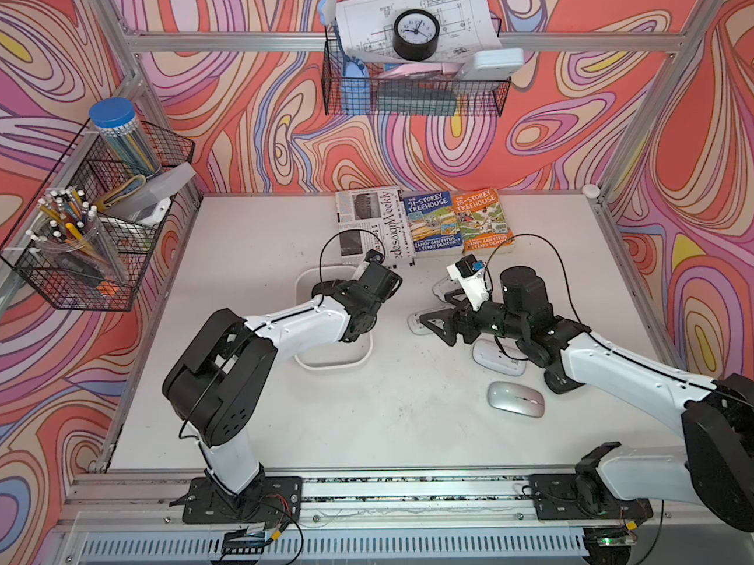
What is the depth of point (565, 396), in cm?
86.6
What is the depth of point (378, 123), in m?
1.098
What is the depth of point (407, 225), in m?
1.104
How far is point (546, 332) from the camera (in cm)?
65.2
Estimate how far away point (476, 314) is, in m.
0.746
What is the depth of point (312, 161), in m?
1.180
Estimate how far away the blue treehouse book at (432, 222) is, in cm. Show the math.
Real size ≈ 12.6 cm
Endpoints: (409, 226), (455, 217)
Apparent size = √((455 − 409)² + (226 − 217)²) = 47 px
Focal length ≈ 430 px
Distance from the camera = focal length × real size ÷ apparent size = 430 × 12.6 ÷ 47 = 115.3 cm
